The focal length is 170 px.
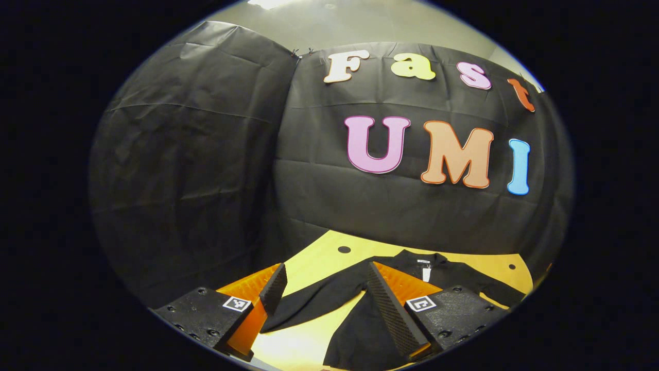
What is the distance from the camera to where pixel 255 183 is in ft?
2.682

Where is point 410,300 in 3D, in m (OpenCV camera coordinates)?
(0.047, 0.075, 0.065)

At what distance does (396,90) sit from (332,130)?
42.3 centimetres

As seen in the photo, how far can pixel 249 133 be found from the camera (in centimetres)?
72.5

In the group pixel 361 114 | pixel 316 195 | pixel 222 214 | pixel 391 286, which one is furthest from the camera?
pixel 316 195

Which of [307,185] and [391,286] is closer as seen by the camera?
[391,286]

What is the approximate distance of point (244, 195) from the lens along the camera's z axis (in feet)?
2.477

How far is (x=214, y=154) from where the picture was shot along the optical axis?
561mm

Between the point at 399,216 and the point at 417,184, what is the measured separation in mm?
184

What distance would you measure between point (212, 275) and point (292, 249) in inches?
22.98

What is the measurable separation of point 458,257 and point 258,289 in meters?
0.786

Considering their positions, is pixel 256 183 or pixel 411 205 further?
pixel 256 183

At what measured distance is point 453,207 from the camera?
57.4 centimetres

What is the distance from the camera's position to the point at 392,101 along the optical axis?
65.4cm

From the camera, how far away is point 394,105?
0.652 m

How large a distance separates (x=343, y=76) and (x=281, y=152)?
0.657m

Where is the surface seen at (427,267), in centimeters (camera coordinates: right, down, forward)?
(35.8, 33.3, 45.9)

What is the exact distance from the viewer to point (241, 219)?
747mm

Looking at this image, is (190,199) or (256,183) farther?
(256,183)

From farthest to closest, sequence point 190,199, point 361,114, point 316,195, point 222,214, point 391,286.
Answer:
point 316,195 → point 361,114 → point 222,214 → point 190,199 → point 391,286

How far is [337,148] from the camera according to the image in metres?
0.816

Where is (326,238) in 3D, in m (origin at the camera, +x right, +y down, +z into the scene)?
(-0.017, 0.271, 0.739)

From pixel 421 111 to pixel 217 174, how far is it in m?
0.981
